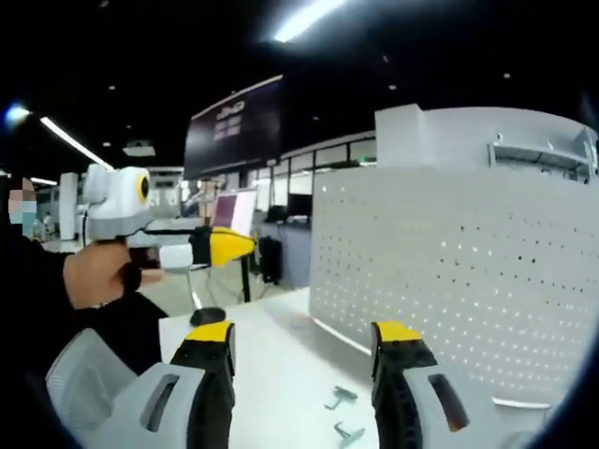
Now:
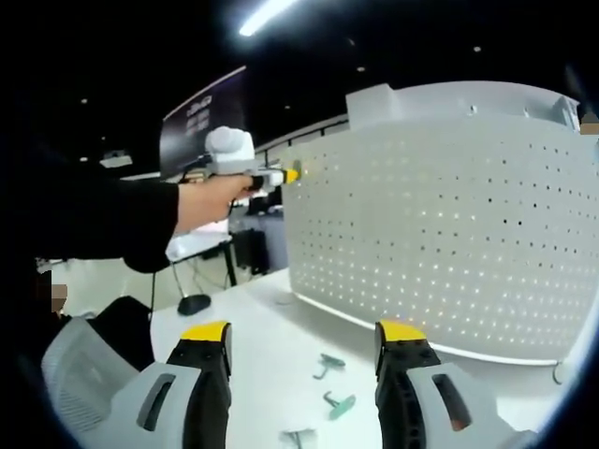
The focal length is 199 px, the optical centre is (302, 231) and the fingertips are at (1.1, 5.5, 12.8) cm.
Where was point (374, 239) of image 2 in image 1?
[391, 267]
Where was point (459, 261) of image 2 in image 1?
[471, 293]
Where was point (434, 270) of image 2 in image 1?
[447, 300]
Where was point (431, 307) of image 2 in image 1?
[439, 334]
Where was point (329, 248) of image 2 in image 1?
[348, 272]
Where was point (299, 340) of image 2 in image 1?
[312, 367]
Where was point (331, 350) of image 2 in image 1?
[345, 383]
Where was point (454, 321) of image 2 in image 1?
[459, 349]
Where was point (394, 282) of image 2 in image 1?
[407, 308]
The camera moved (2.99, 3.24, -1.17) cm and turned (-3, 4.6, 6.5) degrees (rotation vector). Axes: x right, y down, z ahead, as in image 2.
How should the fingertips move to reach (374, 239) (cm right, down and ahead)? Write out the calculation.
In image 1: (391, 267)
Lens distortion: too large to triangulate
Depth: about 31.4 cm
Right of the camera: about 12.0 cm
Down from the camera: about 1.5 cm
From the fingertips = (right, down, depth) - fingertips = (12.0, 1.5, 31.4) - (1.1, 5.5, 12.8) = (10.9, -4.0, 18.6) cm
Would closing now pinch that exact spot? no
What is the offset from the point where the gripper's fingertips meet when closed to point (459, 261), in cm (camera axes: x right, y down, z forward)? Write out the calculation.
In image 1: (471, 293)
Lens distortion: too large to triangulate
Depth: about 21.2 cm
Right of the camera: about 22.0 cm
Down from the camera: about 4.3 cm
From the fingertips = (right, down, depth) - fingertips = (22.0, 4.3, 21.2) - (1.1, 5.5, 12.8) = (20.9, -1.2, 8.4) cm
Would closing now pinch that exact spot? no
